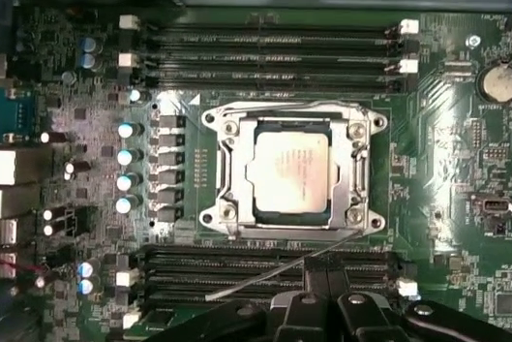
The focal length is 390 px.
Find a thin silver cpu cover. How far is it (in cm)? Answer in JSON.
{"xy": [358, 172], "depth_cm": 20.8}
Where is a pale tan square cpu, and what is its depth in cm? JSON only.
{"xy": [293, 174], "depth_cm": 20.6}
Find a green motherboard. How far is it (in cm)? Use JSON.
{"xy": [458, 176], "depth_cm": 21.3}
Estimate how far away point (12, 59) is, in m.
0.196
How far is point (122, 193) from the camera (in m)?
0.216
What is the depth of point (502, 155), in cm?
21.3
